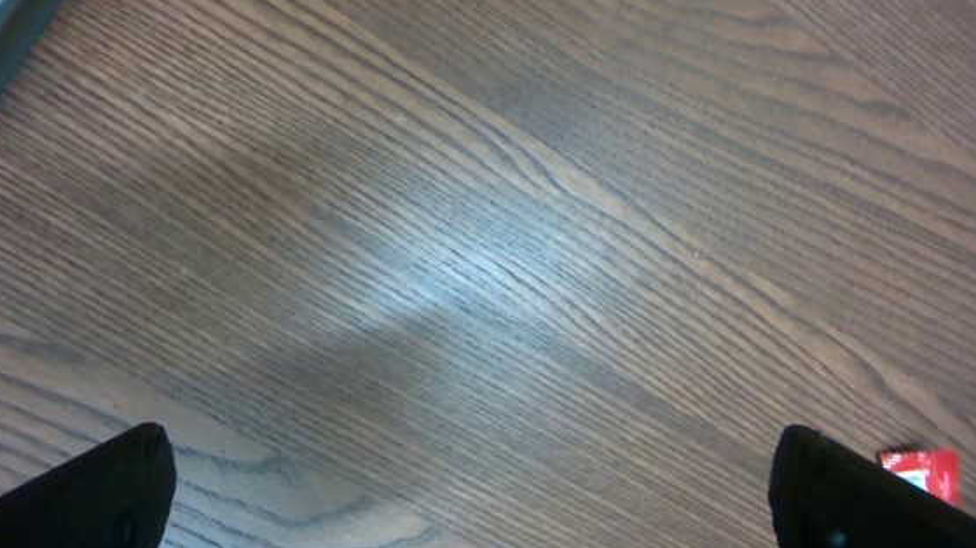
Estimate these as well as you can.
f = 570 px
> Need to know: does aligning with the red packet require a leftward move of the jaws?
No.
> In the gripper's frame of reference, is the red packet up or down from the jaws' axis, and how much in inches? Roughly is fine.
Down: 6in.
